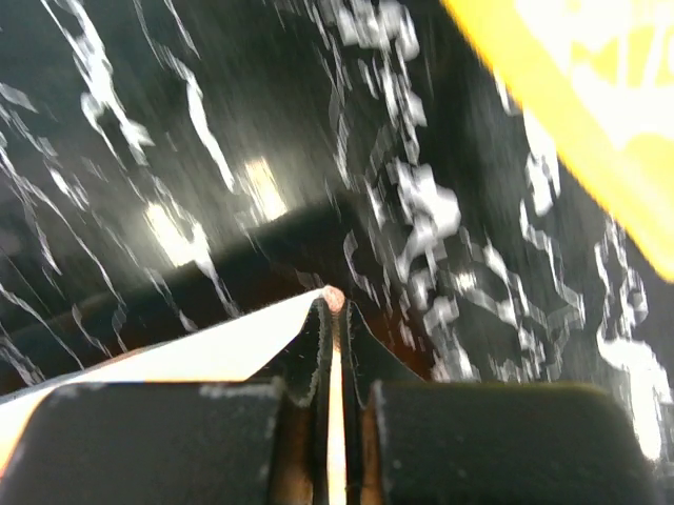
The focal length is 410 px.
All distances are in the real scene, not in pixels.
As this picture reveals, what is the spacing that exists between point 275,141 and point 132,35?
77mm

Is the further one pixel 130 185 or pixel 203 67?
pixel 130 185

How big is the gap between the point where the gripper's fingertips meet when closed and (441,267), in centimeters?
8.4

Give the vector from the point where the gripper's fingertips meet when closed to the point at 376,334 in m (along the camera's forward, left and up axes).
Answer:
(0.089, -0.022, -0.025)

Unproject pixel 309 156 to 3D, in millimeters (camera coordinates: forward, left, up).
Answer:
(195, 15, 48)

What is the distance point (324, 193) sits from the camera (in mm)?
203

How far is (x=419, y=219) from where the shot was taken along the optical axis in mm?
202

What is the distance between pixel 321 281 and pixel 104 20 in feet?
0.518

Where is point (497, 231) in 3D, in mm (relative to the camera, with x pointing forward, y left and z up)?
(199, -76, 12)

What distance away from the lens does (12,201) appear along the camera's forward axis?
0.231 meters

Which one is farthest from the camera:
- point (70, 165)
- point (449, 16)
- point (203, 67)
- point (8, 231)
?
point (8, 231)

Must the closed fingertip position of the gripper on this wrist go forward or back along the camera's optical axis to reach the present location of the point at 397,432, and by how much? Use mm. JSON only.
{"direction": "back", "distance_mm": 117}

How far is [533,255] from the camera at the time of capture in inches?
7.96

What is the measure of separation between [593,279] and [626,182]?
0.051m

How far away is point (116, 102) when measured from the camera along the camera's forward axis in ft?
0.644

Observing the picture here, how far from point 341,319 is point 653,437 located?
0.792 ft

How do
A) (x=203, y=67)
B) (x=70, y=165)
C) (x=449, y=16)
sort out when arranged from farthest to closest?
1. (x=70, y=165)
2. (x=203, y=67)
3. (x=449, y=16)

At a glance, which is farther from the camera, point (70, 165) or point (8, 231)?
point (8, 231)

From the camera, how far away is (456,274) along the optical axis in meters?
0.213

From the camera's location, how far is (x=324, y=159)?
0.195 meters

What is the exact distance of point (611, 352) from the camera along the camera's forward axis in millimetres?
222

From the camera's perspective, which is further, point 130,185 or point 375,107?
point 130,185

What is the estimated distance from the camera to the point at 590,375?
0.231 meters

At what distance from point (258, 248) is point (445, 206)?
0.100 m

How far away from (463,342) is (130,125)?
0.209m

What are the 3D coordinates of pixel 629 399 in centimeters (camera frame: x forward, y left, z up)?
(23.5, -16.6, -8.2)

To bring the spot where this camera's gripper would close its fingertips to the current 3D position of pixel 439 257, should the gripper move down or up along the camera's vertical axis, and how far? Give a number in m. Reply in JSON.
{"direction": "up", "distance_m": 0.019}
